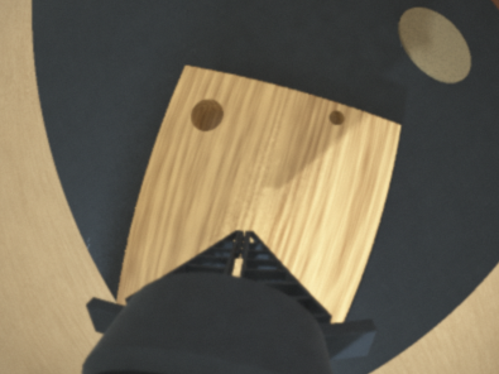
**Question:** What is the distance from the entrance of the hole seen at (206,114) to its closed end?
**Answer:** ~25 millimeters

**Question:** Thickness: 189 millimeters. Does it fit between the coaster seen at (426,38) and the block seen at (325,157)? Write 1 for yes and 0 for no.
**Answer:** 0

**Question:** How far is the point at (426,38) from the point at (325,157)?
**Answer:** ~190 millimeters

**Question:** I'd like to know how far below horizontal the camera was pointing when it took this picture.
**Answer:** ~84°

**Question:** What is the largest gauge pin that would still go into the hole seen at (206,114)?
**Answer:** ~25 millimeters

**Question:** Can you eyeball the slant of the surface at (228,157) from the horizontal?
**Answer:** ~0°

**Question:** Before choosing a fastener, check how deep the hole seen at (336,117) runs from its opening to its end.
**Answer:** ~14 millimeters

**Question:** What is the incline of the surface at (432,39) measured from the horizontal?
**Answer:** ~0°

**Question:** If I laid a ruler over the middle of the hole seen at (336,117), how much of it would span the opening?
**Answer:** ~11 millimeters

